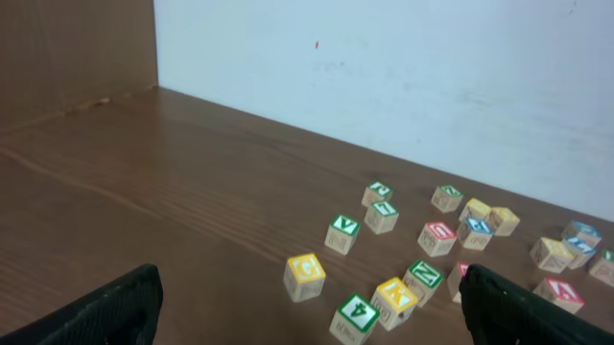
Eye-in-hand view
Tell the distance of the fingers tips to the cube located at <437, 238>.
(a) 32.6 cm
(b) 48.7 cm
(a)

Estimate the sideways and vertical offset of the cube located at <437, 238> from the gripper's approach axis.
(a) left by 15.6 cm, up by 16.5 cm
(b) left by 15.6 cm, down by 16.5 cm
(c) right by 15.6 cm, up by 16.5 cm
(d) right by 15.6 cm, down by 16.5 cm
(d)

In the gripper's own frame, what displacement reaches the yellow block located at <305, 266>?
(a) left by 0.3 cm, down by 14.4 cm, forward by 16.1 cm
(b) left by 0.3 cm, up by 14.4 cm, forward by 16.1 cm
(a)

